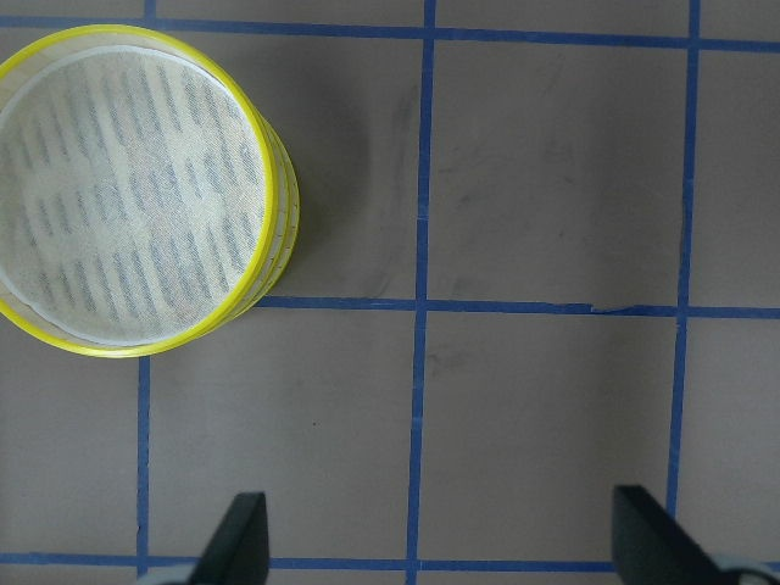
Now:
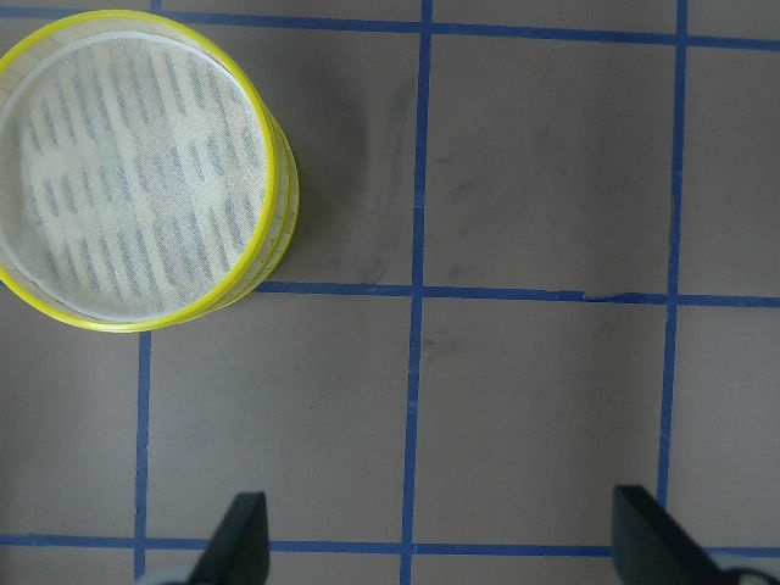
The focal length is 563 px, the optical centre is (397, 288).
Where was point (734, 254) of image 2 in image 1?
[746, 264]
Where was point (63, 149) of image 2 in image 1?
[56, 167]
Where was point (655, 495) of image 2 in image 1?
[664, 510]
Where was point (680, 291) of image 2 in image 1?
[691, 303]
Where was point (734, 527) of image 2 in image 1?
[744, 541]
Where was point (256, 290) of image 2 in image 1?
[257, 305]
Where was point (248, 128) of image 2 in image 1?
[245, 144]
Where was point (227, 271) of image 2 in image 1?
[226, 291]
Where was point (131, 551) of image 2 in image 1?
[133, 569]
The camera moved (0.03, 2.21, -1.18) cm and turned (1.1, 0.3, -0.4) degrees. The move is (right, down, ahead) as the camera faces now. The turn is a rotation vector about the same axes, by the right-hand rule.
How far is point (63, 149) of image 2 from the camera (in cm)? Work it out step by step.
Match in image 1: (56, 167)
Lens distortion: small
With the camera's turn undone = (56, 167) rotated by (-1.1, -0.3, 0.4) degrees = (54, 176)
Parallax in y = 176 − 149 = 27 px
Pixels from centre = 176 − 288 = -112 px
Depth = (focal length × move down − pixels from centre × move ahead) / parallax = (563 × 2.21 − (-112) × (-1.18)) / 27 = (1244.23 − 132.16) / 27 = 1112.07 / 27 = 41.2 cm
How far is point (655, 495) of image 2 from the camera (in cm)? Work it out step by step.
Match in image 1: (664, 510)
Lens distortion: small
With the camera's turn undone = (664, 510) rotated by (-1.1, -0.3, 0.4) degrees = (661, 524)
Parallax in y = 524 − 495 = 29 px
Pixels from centre = 524 − 288 = 236 px
Depth = (focal length × move down − pixels from centre × move ahead) / parallax = (563 × 2.21 − 236 × (-1.18)) / 29 = (1244.23 − (-278.48)) / 29 = 1522.71 / 29 = 52.5 cm
